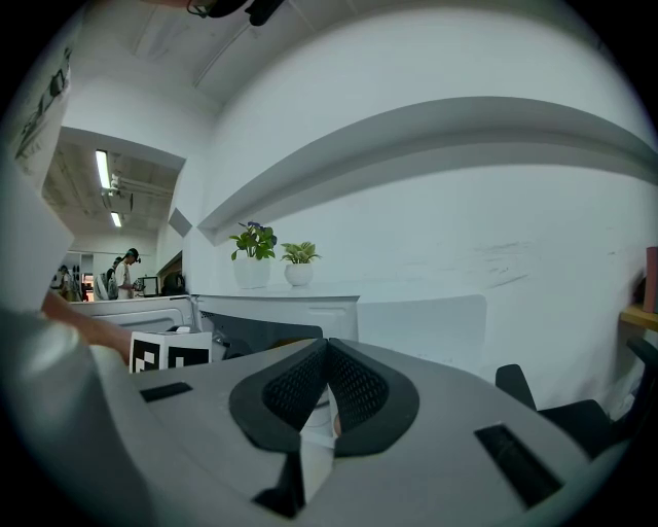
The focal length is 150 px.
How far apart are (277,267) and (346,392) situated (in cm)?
70.1

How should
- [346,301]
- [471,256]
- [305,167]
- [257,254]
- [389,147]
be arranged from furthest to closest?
[305,167], [389,147], [471,256], [257,254], [346,301]

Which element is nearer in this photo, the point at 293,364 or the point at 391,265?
the point at 293,364

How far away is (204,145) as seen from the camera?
1.023 m

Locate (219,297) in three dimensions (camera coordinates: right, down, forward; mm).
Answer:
(-181, 58, 223)

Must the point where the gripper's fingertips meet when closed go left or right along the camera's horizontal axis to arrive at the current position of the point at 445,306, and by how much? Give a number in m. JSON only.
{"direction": "right", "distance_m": 0.087}

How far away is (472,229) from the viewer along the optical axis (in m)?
0.357

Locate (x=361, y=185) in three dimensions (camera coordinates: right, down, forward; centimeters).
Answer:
(11.9, -28.3, 52.9)

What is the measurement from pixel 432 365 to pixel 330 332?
4.31 inches

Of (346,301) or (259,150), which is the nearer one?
(346,301)

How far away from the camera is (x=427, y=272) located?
42.4 centimetres

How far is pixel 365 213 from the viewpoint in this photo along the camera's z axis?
52.2 cm

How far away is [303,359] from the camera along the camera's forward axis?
0.076 metres

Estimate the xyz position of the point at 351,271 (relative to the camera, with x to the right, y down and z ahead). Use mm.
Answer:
(79, 29, 545)

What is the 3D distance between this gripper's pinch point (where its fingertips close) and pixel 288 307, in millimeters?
79

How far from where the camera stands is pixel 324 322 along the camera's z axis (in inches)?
6.22

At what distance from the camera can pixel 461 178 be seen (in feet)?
1.197

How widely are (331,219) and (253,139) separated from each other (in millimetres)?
639

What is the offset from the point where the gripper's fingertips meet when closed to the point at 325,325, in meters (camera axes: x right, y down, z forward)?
(0.003, 0.013, 0.051)

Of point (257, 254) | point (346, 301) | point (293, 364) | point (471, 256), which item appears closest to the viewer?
point (293, 364)

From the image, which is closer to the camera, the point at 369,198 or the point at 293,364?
the point at 293,364

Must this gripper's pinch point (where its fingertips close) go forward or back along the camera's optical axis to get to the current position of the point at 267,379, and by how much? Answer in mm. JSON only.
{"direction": "back", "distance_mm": 53}

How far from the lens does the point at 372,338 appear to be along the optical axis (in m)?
0.107

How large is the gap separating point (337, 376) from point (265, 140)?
2.849 ft

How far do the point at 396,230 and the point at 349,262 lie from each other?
0.196 meters

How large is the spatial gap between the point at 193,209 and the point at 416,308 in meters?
1.494

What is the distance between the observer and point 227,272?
974 millimetres
